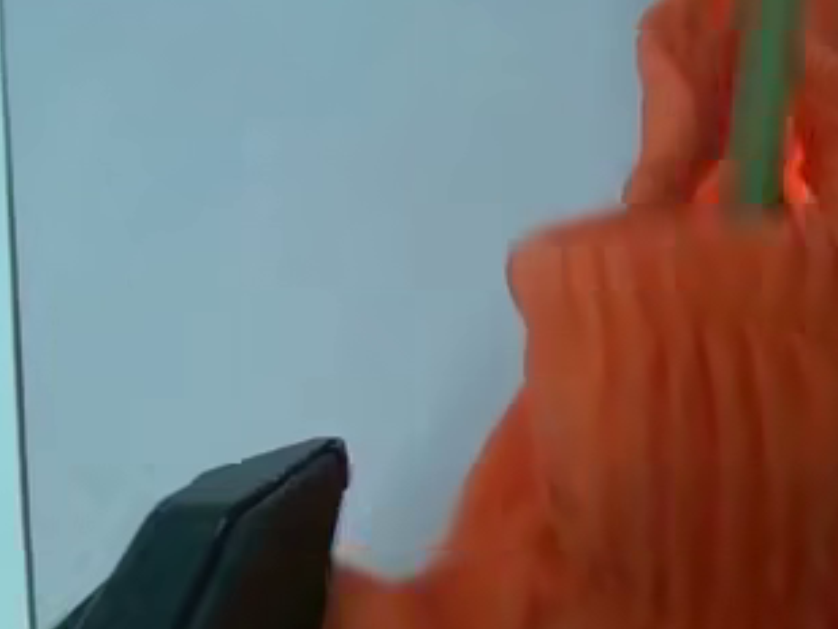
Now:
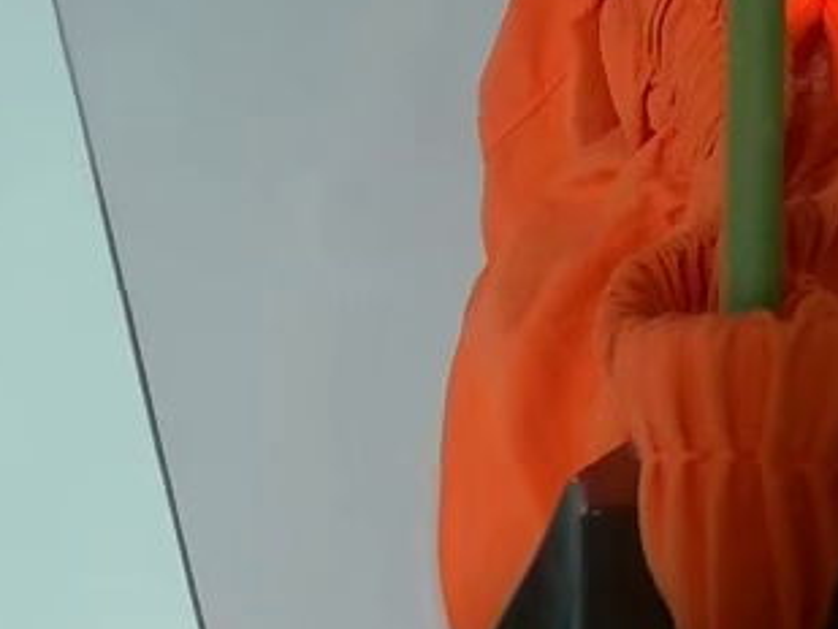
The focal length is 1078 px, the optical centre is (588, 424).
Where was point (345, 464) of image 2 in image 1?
hidden
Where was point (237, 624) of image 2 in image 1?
out of view
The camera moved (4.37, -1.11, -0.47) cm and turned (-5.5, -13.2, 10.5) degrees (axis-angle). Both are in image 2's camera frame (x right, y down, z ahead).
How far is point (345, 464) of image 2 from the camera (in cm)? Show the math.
In image 1: hidden, so can't triangulate
Depth by eye ≈ 29.4 cm
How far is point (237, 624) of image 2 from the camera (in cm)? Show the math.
In image 1: out of view, so can't triangulate
Depth by eye ≈ 31.3 cm
